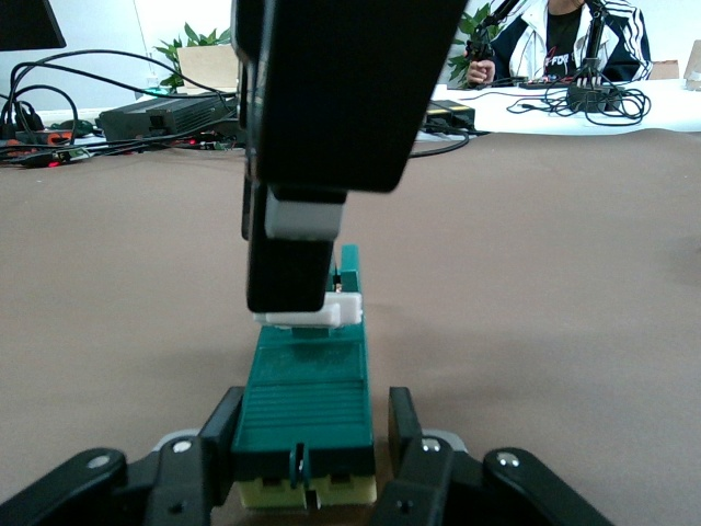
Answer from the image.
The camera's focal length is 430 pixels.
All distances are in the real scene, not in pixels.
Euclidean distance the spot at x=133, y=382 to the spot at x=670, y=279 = 298 mm.
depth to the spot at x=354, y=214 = 366 mm.
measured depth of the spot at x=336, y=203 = 106 mm.
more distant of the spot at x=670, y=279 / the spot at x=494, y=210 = The spot at x=494, y=210.
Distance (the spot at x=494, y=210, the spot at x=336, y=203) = 281 mm.
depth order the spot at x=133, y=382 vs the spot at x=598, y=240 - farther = The spot at x=598, y=240.
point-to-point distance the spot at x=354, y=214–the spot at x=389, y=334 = 170 mm.
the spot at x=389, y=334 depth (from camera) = 217 mm.
